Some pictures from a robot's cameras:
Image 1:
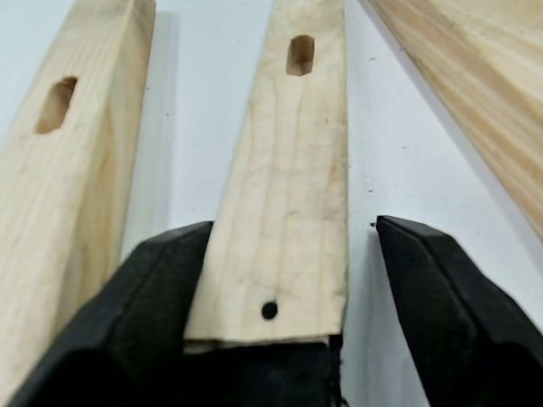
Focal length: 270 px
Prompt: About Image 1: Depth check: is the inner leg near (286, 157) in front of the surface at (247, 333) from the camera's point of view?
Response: no

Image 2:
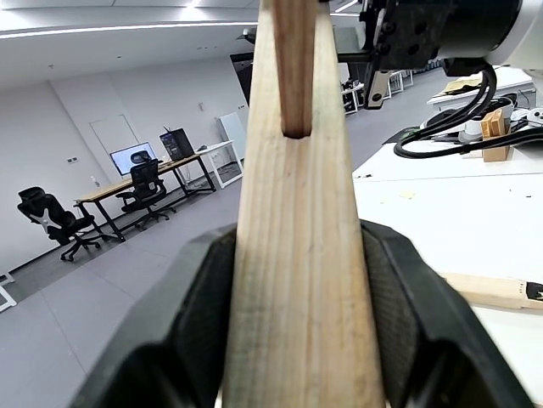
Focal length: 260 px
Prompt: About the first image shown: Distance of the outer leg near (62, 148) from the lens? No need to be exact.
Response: about 4 inches

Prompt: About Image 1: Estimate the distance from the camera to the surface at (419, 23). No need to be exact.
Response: about 5 inches

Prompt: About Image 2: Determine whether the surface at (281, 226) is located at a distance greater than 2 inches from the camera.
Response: yes

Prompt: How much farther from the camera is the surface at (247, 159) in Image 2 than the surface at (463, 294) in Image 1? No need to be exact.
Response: 2 inches

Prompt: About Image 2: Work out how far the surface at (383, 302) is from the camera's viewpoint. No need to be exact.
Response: about 3 inches

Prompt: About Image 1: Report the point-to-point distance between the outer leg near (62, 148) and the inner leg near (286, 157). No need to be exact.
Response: about 3 inches

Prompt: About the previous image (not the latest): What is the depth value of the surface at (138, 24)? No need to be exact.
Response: about 6 inches

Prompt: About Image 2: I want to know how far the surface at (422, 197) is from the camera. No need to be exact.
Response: about 18 inches

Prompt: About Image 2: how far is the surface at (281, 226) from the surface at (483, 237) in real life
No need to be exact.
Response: about 14 inches

